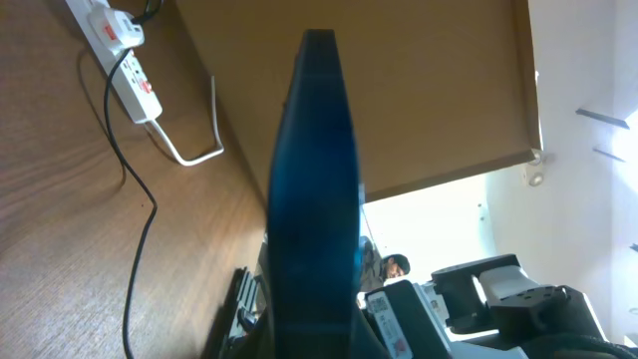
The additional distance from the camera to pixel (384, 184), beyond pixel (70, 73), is 54.5cm.
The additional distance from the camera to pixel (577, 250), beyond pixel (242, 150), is 177.1cm.
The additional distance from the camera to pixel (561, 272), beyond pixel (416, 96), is 193.3cm.
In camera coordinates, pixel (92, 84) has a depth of 42.4cm.
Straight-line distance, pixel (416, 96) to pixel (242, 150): 49.8cm.
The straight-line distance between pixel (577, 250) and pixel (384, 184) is 271.5cm.
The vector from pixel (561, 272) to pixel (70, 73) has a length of 351.5cm.
